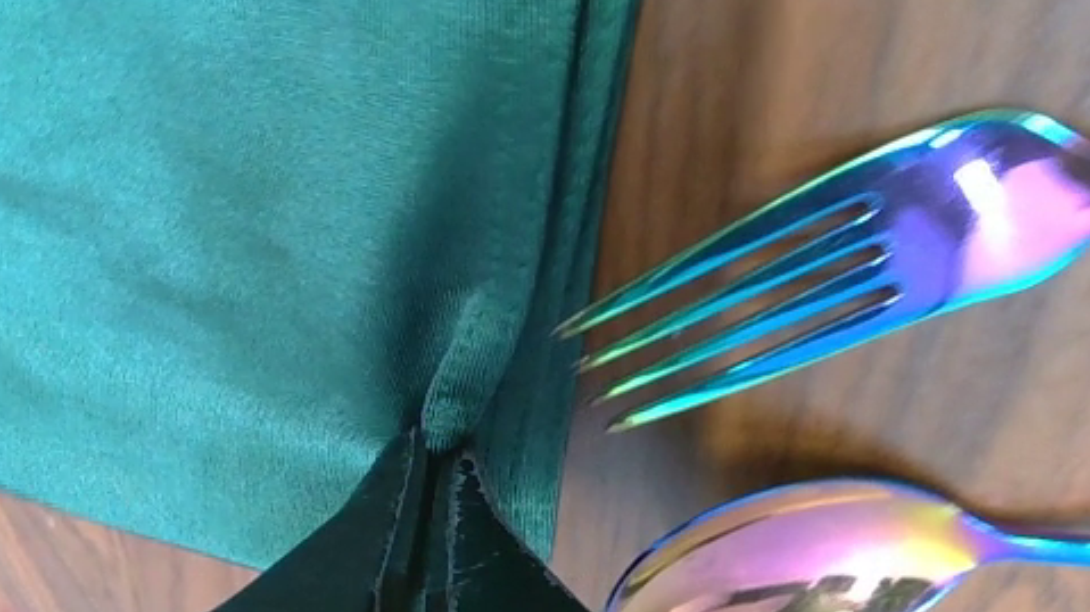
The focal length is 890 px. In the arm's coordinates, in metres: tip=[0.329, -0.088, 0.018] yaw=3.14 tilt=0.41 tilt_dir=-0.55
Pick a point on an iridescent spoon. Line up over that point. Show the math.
Iridescent spoon: pixel (822, 565)
Spot straight below the gripper: (442, 446)
Error right in the picture ≈ 0.062 m
Error up in the picture ≈ 0.002 m
Picture right, in the arm's axes = (cos(yaw), sin(yaw)) = (cos(3.14), sin(3.14)) = (-1.000, 0.002)
Picture up, in the arm's axes = (-sin(yaw), cos(yaw)) = (-0.002, -1.000)
Move = error right * picture right + error up * picture up = 0.062 * (-1.000, 0.002) + 0.002 * (-0.002, -1.000) = (-0.062, -0.002) m
Target = tip + move = (0.329, -0.088) + (-0.062, -0.002) = (0.267, -0.090) m
Distance to move = sqrt((-0.062)^2 + (-0.002)^2) = 0.062 m
Already lined up (within 0.02 m)? 0.062 >= 0.02, so no
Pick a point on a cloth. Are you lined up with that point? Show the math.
Cloth: pixel (180, 85)
Spot straight below the gripper: (442, 446)
Error right in the picture ≈ -0.038 m
Error up in the picture ≈ 0.059 m
Picture right, in the arm's axes = (cos(yaw), sin(yaw)) = (cos(3.14), sin(3.14)) = (-1.000, 0.002)
Picture up, in the arm's axes = (-sin(yaw), cos(yaw)) = (-0.002, -1.000)
Move = error right * picture right + error up * picture up = -0.038 * (-1.000, 0.002) + 0.059 * (-0.002, -1.000) = (0.038, -0.059) m
Target = tip + move = (0.329, -0.088) + (0.038, -0.059) = (0.367, -0.147) m
Distance to move = sqrt(0.038^2 + (-0.059)^2) = 0.070 m
Lined up (within 0.02 m)? 0.070 >= 0.02, so no
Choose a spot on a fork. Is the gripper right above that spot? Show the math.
Fork: pixel (984, 201)
Spot straight below the gripper: (442, 446)
Error right in the picture ≈ 0.066 m
Error up in the picture ≈ 0.059 m
Picture right, in the arm's axes = (cos(yaw), sin(yaw)) = (cos(3.14), sin(3.14)) = (-1.000, 0.002)
Picture up, in the arm's axes = (-sin(yaw), cos(yaw)) = (-0.002, -1.000)
Move = error right * picture right + error up * picture up = 0.066 * (-1.000, 0.002) + 0.059 * (-0.002, -1.000) = (-0.066, -0.059) m
Target = tip + move = (0.329, -0.088) + (-0.066, -0.059) = (0.263, -0.147) m
Distance to move = sqrt((-0.066)^2 + (-0.059)^2) = 0.089 m
Lined up (within 0.02 m)? 0.089 >= 0.02, so no
